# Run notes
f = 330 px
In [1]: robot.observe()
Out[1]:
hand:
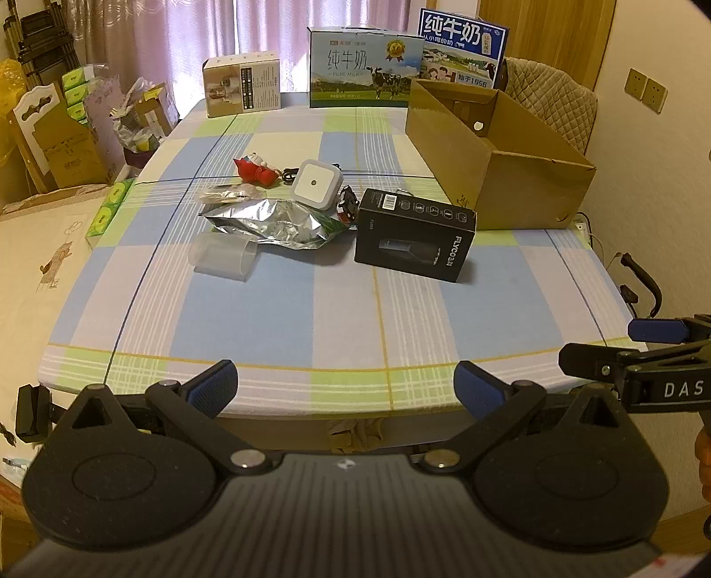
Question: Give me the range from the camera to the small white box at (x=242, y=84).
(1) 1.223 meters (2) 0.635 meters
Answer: (2)

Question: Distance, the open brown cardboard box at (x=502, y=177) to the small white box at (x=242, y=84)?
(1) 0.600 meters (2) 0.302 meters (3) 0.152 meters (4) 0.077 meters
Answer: (1)

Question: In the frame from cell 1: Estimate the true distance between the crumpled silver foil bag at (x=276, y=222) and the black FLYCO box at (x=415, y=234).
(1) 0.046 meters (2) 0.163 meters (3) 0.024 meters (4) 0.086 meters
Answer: (2)

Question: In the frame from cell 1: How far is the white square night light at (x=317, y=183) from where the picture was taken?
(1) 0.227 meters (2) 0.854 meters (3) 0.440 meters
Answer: (3)

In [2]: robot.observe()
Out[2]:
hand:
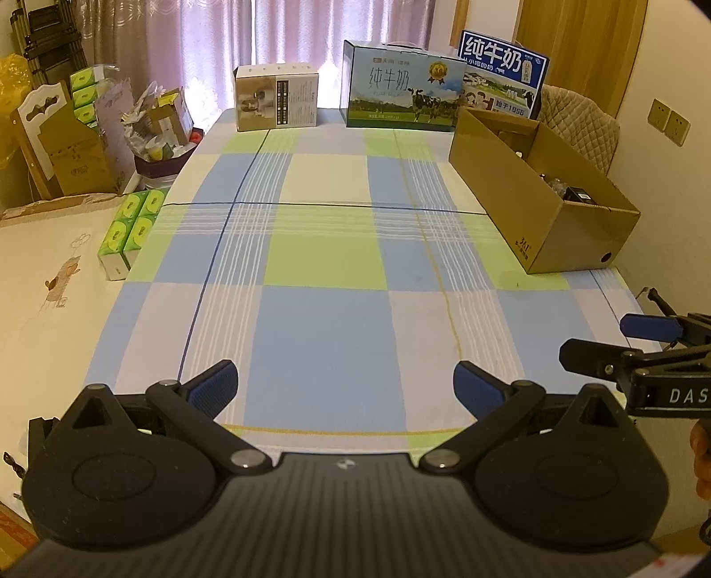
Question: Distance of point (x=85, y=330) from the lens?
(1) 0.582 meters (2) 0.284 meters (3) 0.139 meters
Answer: (1)

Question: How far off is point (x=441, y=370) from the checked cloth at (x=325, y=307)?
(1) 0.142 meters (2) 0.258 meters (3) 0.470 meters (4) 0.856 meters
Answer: (1)

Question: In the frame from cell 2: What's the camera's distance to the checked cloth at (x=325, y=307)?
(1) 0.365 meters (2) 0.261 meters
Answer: (1)

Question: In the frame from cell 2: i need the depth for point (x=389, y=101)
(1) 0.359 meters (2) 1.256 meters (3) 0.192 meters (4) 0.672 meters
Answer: (4)

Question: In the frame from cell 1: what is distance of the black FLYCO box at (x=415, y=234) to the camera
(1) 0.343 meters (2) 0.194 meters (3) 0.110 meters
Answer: (1)

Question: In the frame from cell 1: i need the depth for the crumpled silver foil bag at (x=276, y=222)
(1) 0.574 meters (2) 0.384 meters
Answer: (2)

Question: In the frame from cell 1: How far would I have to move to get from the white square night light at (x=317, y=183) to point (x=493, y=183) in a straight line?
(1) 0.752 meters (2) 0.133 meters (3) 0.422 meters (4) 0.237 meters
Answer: (4)

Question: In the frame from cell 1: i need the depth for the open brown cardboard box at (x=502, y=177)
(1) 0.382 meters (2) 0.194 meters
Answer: (1)

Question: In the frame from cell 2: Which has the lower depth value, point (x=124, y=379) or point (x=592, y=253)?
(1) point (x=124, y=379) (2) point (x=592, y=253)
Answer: (1)

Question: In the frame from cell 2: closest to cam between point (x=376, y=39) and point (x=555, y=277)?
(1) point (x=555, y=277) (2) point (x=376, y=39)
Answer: (1)

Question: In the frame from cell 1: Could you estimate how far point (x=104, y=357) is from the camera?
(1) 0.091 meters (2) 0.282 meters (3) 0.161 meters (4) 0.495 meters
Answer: (2)

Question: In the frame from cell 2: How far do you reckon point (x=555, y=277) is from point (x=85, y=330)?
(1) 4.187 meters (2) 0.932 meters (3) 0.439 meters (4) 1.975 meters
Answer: (2)

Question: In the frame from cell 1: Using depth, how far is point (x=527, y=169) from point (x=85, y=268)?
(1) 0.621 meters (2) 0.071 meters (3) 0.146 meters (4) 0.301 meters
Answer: (1)

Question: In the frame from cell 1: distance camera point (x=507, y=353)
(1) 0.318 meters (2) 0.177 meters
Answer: (1)

